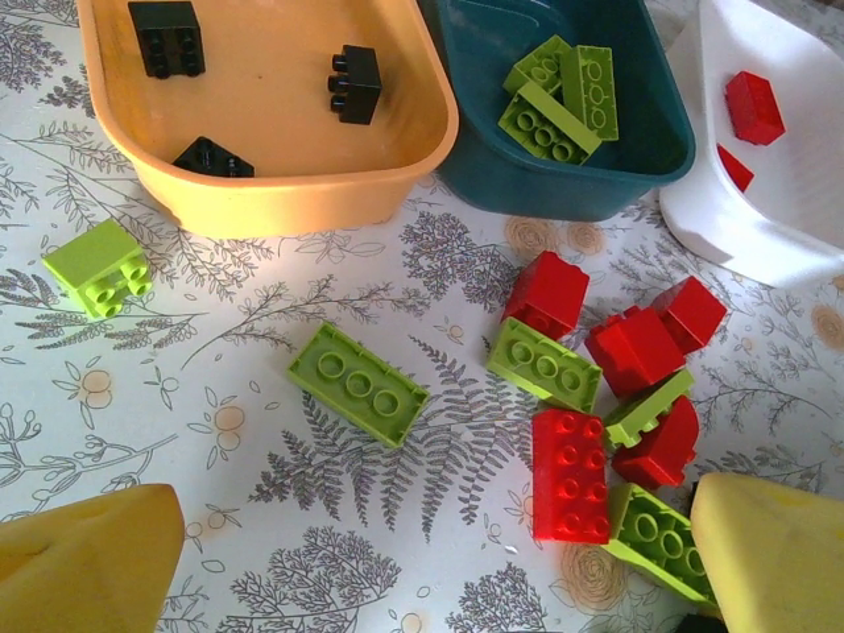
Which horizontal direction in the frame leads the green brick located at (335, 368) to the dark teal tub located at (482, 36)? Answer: right
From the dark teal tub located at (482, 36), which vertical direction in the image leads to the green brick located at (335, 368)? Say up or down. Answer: down
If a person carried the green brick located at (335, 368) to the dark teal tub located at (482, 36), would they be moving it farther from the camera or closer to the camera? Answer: farther
